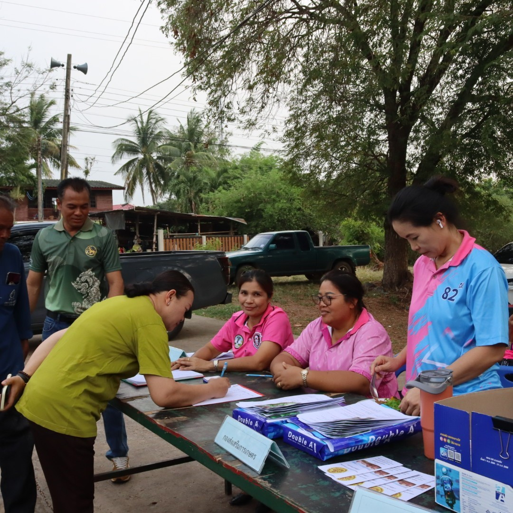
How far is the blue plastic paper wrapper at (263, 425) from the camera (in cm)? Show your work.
Edge pixels: (232, 410), (287, 422)
True size: about 19.6 cm
Apparent size = sqrt((287 - 232)^2 + (422 - 410)^2) = 56 px
Focal length: about 520 px
Depth = focal length * true size / apparent size = 520 * 19.6 / 56 = 182.0 cm
